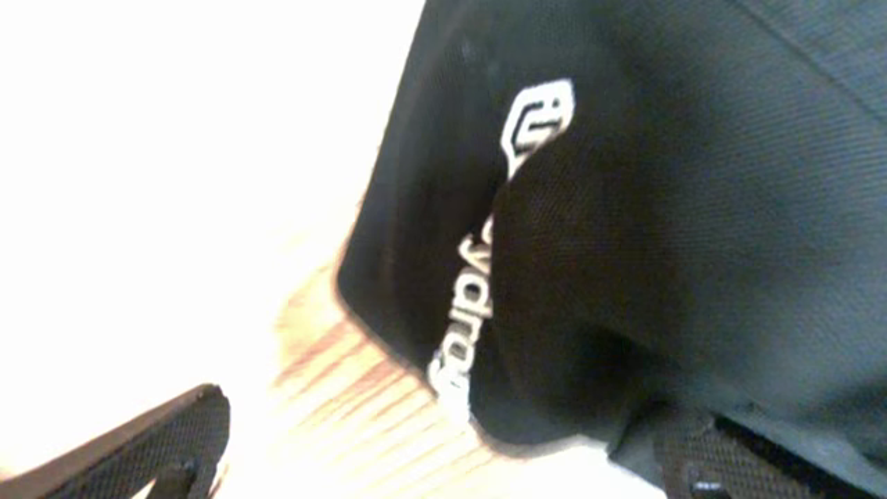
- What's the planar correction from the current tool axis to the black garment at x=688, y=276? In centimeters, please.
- 5.0 centimeters right / 2.8 centimeters up
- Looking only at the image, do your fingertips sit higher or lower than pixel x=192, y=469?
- higher
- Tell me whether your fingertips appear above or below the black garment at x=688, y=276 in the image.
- below
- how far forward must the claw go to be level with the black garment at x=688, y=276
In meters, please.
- 0.008 meters
